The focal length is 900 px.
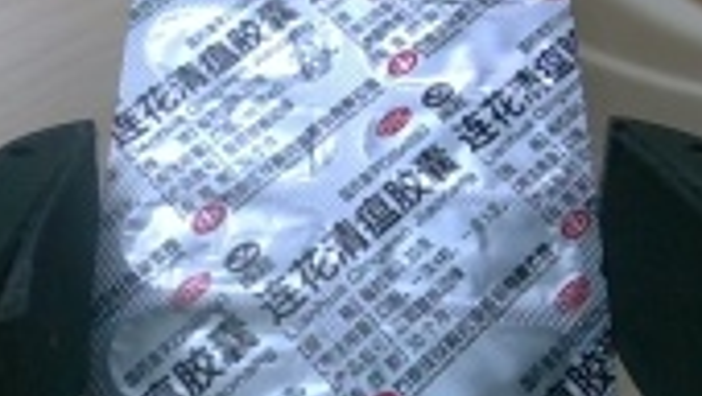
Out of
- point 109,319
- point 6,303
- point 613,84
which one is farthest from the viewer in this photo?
point 613,84

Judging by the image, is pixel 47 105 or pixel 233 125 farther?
pixel 47 105

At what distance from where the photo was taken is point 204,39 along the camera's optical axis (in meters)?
0.103

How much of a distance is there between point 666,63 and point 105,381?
0.369ft

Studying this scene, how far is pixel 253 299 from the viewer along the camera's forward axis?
92 millimetres

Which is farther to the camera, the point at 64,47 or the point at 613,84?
the point at 64,47

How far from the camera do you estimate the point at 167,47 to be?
10.2 cm

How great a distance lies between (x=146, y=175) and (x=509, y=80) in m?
0.042

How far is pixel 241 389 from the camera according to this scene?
9.0 centimetres

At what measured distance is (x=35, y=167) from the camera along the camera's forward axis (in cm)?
8.4

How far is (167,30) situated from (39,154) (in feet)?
0.084

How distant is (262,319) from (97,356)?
0.017 m

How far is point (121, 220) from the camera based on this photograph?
0.307ft

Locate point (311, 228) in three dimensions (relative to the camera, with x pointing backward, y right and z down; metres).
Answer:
(-0.095, -0.004, 0.003)

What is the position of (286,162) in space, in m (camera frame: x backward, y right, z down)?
(-0.097, -0.007, -0.004)

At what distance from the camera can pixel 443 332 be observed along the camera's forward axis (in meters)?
0.094

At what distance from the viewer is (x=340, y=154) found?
3.86 inches

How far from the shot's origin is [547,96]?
10.3 centimetres

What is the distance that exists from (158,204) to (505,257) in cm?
3.7

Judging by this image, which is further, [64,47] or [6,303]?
[64,47]

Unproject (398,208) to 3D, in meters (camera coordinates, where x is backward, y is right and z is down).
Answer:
(-0.097, 0.005, 0.001)

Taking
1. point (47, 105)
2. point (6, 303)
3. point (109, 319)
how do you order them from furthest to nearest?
point (47, 105) > point (109, 319) > point (6, 303)
